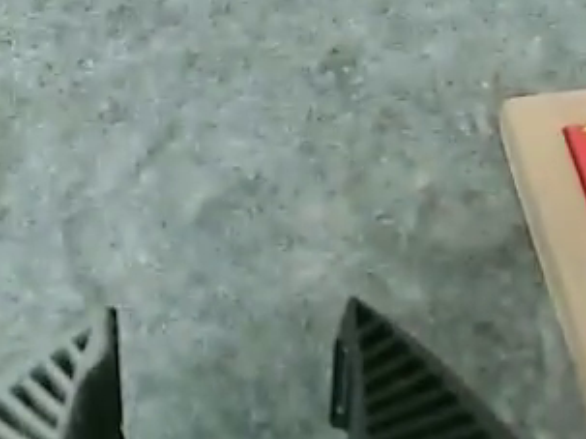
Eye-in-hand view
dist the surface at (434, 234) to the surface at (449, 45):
0.048 m
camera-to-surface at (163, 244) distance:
0.182 m
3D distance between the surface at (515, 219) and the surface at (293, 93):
0.055 m
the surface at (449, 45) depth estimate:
0.202 m
